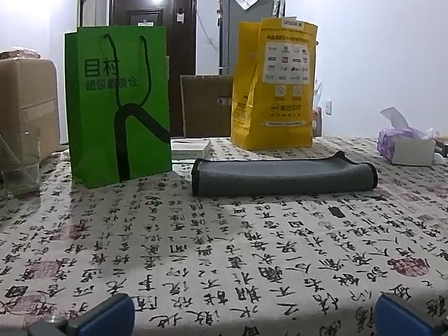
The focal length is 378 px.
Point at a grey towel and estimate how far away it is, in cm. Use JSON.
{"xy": [283, 178], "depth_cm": 57.6}
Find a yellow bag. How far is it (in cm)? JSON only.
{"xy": [276, 85], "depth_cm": 82.8}
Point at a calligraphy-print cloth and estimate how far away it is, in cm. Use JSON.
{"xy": [258, 251], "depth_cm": 40.0}
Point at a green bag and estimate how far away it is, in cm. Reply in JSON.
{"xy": [119, 105], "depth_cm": 59.8}
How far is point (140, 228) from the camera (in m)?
0.448
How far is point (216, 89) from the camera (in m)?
1.544
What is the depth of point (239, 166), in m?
0.694
